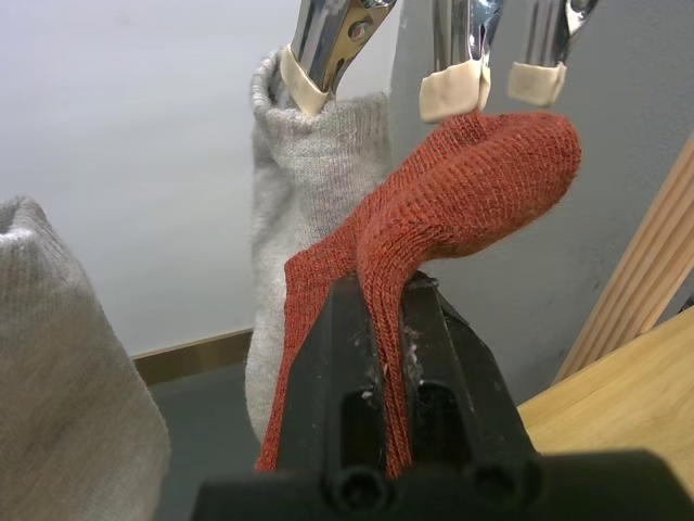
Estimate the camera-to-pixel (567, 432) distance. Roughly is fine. ~27 cm.
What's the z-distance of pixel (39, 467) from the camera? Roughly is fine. ~12 cm.
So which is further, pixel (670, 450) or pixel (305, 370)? Pixel (670, 450).
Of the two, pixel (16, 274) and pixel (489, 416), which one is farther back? Pixel (16, 274).
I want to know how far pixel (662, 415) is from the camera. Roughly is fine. ~30 cm.
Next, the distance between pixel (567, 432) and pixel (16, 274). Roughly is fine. ~30 cm.
